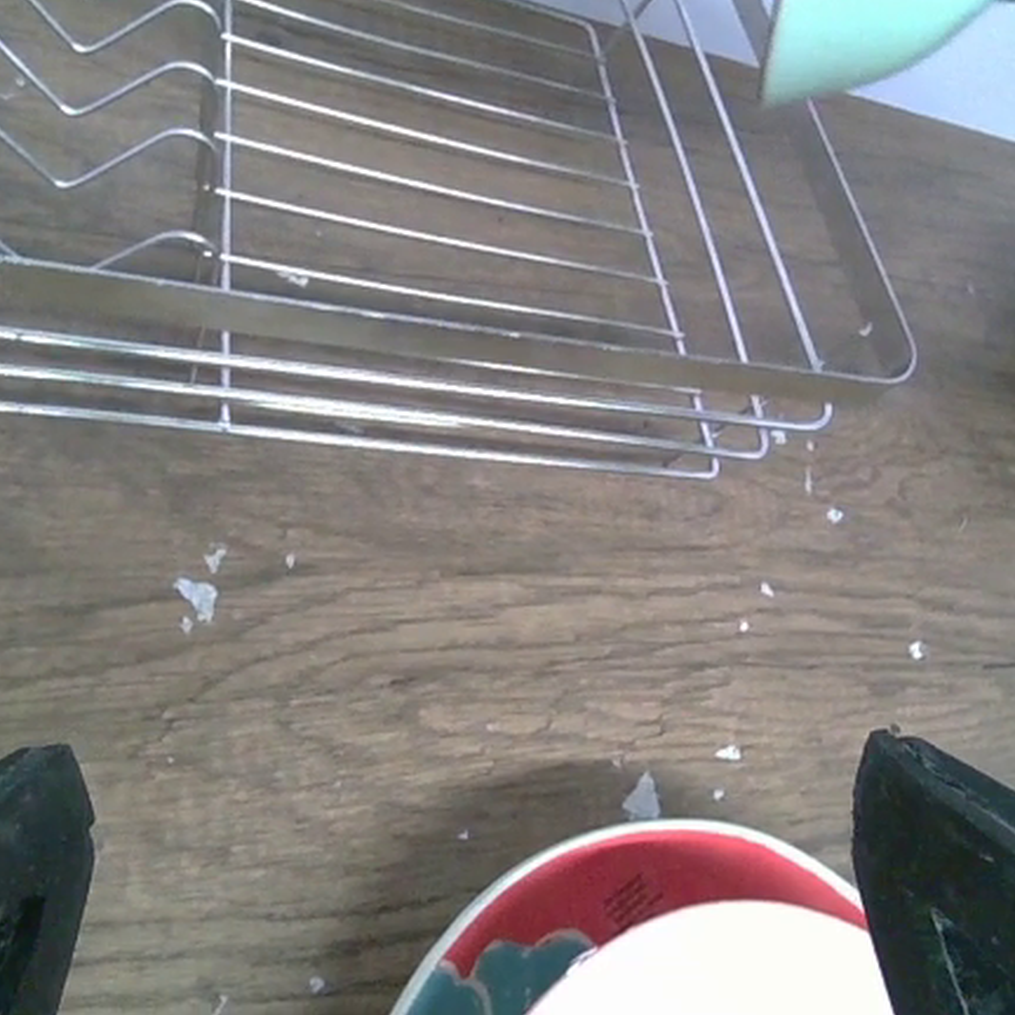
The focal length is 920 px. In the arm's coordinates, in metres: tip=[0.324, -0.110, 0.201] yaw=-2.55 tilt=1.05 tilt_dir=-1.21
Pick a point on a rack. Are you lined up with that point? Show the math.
Rack: at (198, 160)
Where the gripper would land, going straight down: (210, 952)
Offset right in the picture ≈ -0.046 m
Offset up in the picture ≈ 0.289 m
Picture right, in the arm's axes = (cos(yaw), sin(yaw)) = (cos(-2.55), sin(-2.55)) = (-0.830, -0.558)
Picture up, in the arm's axes = (-sin(yaw), cos(yaw)) = (0.558, -0.830)
Move = offset right * picture right + offset up * picture up = -0.046 * (-0.830, -0.558) + 0.289 * (0.558, -0.830) = (0.199, -0.214) m
New position = tip + move = (0.324, -0.110) + (0.199, -0.214) = (0.523, -0.324) m
Length of the move = sqrt(0.199^2 + (-0.214)^2) = 0.292 m
Lined up (within 0.02 m)? 0.292 >= 0.02, so no
